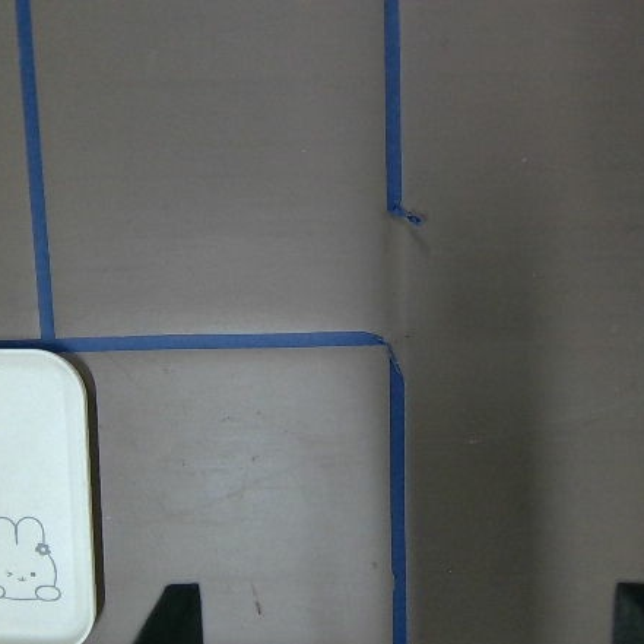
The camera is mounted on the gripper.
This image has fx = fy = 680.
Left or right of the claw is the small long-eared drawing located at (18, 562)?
Left
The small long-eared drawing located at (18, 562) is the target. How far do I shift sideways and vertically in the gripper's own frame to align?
Left 26.1 cm; down 12.9 cm
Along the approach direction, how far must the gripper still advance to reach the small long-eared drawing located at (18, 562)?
About 31.0 cm
